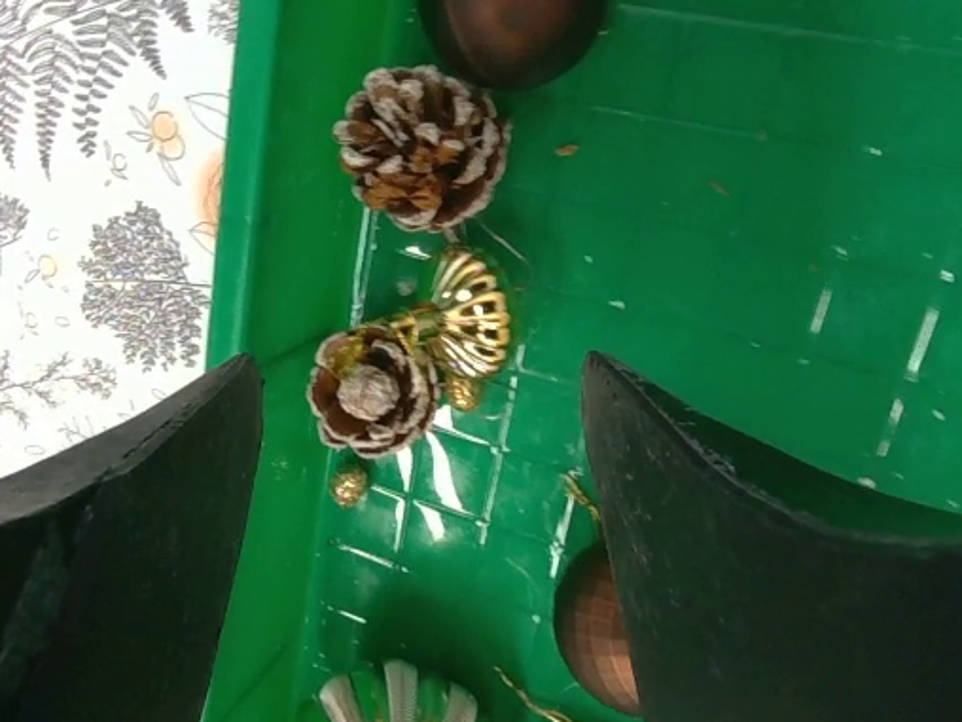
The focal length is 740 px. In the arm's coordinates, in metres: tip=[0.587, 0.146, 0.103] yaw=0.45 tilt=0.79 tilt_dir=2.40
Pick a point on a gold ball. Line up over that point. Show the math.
Gold ball: at (349, 486)
Going straight down, the gripper lands at: (490, 321)
Offset right in the picture ≈ -0.053 m
Offset up in the picture ≈ -0.064 m
Picture right, in the arm's axes = (cos(yaw), sin(yaw)) = (cos(0.45), sin(0.45)) = (0.900, 0.435)
Picture up, in the arm's axes = (-sin(yaw), cos(yaw)) = (-0.435, 0.900)
Move = offset right × picture right + offset up × picture up = -0.053 × (0.900, 0.435) + (-0.064) × (-0.435, 0.900) = (-0.020, -0.081) m
Target = tip + move = (0.587, 0.146) + (-0.020, -0.081) = (0.567, 0.065) m
Length of the move = √((-0.020)² + (-0.081)²) = 0.083 m
Already lined up (within 0.02 m)? 0.083 ≥ 0.02, so no
